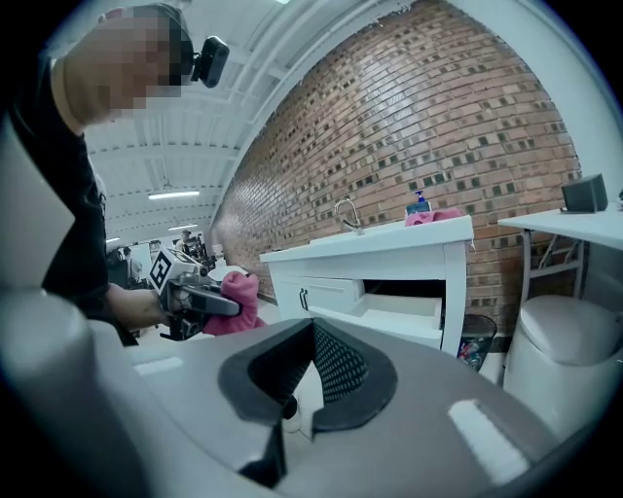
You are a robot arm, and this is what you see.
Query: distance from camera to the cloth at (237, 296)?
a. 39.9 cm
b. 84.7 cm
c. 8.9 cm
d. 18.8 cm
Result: d
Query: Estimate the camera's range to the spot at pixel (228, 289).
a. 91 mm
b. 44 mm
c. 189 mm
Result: c
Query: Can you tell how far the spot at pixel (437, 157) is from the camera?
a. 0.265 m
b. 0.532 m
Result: b
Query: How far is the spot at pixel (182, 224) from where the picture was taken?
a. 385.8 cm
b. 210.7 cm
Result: a
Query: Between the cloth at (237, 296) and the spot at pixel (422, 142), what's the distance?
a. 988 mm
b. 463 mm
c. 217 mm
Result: a
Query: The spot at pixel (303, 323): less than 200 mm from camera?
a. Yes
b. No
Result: a
